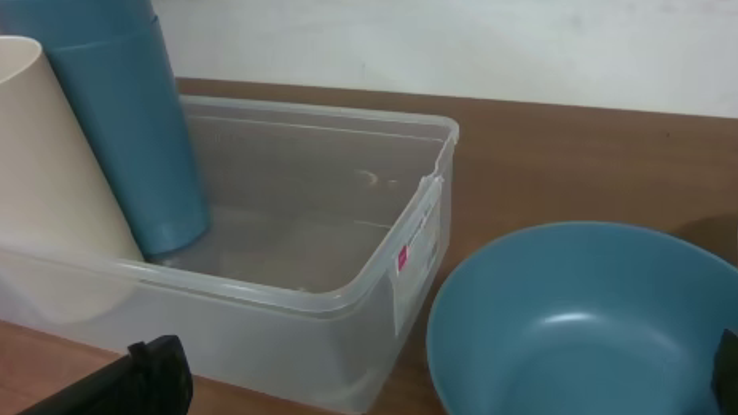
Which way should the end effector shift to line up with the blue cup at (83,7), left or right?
left

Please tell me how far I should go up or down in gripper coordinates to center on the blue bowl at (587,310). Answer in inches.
down by 5.3 inches

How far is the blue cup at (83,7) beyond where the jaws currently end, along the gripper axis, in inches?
~9.5 inches

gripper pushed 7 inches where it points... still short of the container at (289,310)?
no

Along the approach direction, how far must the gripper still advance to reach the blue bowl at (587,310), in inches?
~7.0 inches

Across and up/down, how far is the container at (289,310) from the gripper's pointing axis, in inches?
left by 2.6 inches, then down by 3.0 inches

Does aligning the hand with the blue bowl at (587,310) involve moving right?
yes

